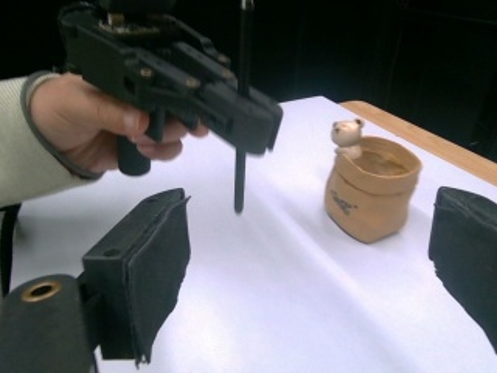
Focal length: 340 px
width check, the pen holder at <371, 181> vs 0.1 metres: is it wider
No.
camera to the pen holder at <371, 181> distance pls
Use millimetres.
283 millimetres.
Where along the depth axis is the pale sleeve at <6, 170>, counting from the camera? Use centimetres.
23.5 centimetres.
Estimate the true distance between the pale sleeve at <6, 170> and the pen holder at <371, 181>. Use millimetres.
273 millimetres.
